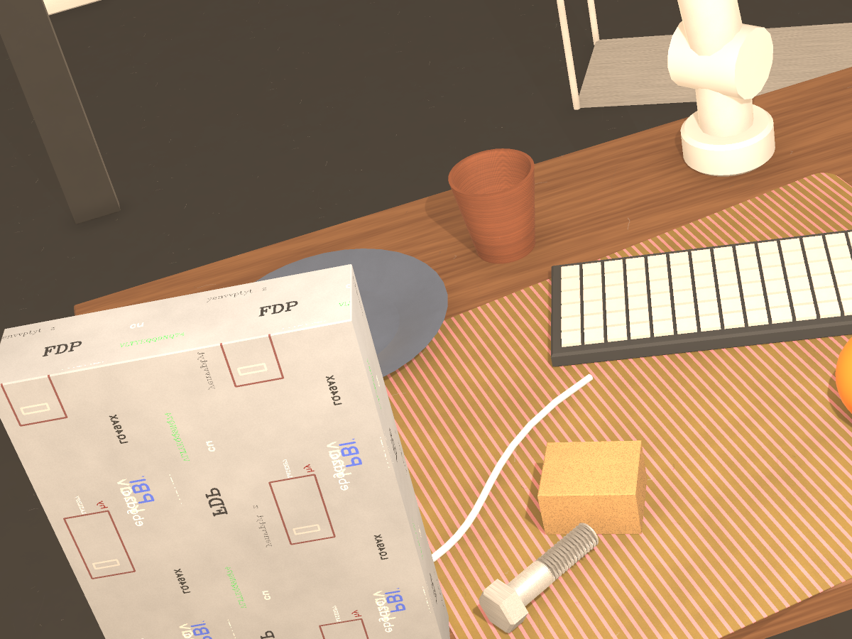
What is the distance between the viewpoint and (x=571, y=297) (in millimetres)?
1302

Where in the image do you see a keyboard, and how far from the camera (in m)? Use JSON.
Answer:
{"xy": [702, 299], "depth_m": 1.264}

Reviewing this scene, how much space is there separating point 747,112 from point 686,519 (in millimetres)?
486

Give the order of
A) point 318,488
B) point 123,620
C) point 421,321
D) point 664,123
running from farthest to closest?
point 664,123, point 421,321, point 123,620, point 318,488

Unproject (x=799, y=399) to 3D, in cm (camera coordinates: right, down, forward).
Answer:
(28.8, 6.2, 116.8)

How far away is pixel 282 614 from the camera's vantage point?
0.973m

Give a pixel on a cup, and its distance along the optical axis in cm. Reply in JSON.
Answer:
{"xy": [498, 212], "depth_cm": 135.1}

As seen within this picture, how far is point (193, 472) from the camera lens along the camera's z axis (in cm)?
89.9

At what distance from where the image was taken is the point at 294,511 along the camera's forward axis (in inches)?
36.24

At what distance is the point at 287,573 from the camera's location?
37.45 inches

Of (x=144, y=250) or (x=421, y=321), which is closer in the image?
(x=421, y=321)

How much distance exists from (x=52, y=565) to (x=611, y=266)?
3.706ft

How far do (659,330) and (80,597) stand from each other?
3.682 ft

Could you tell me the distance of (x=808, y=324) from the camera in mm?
1216

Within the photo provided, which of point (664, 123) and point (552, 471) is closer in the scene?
point (552, 471)

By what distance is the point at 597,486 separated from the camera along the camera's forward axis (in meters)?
1.077

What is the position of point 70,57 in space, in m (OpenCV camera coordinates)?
(-0.826, -0.610, 3.524)

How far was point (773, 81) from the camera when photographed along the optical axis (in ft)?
9.150

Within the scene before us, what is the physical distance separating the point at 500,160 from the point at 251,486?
22.73 inches
